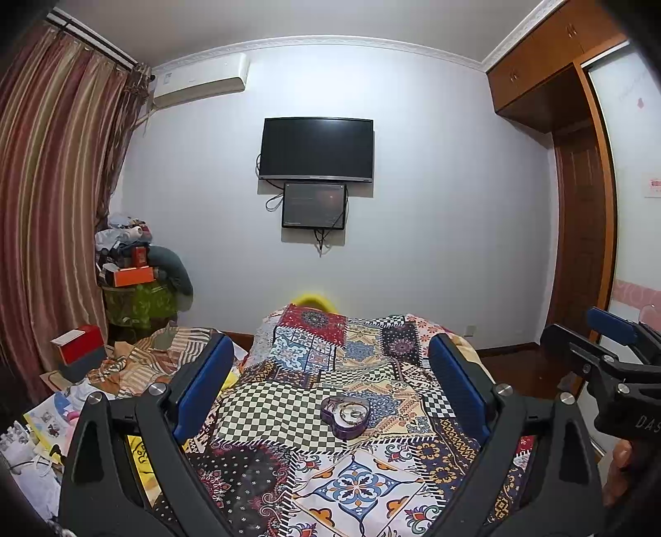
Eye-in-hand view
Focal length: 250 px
Input: Has the point at x=293, y=178 got more than 600 mm of space between it and the camera? True or false?
Output: True
Input: Find the depth of the purple heart box at x=345, y=415. Tell me briefly.
Output: The z-distance from the camera to the purple heart box at x=345, y=415 is 432 mm.
Input: Does the point at x=288, y=350 appear deeper in the image than the bed at x=364, y=483? True or false?
Output: True
Input: Find the depth of the point at x=386, y=90. Tell me briefly.
Output: The range from the camera to the point at x=386, y=90 is 1507 mm.
Input: depth of the point at x=179, y=186
Tell me briefly.
Output: The point at x=179, y=186 lies at roughly 1598 mm from the camera.
Input: What depth would a depth sensor at the camera report for the point at x=305, y=326? Tell me briefly.
Output: The z-distance from the camera to the point at x=305, y=326 is 880 mm.
Input: what is distance of the point at x=367, y=415 to the camera
Tell me briefly.
Output: Looking through the camera, the point at x=367, y=415 is about 423 mm away.
Input: The point at x=143, y=125 — depth? Tell me briefly.
Output: The camera is separated from the point at x=143, y=125 by 1520 mm.
